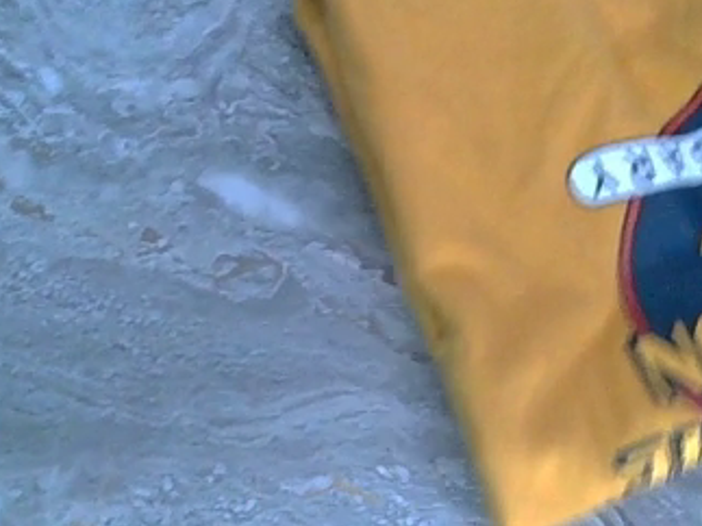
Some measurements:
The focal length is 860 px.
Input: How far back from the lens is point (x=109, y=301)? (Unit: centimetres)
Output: 24.4 centimetres
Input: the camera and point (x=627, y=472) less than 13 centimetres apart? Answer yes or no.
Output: No
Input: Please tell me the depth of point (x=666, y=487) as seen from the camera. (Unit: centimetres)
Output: 26.5 centimetres
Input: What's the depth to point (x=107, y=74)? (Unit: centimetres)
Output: 27.5 centimetres
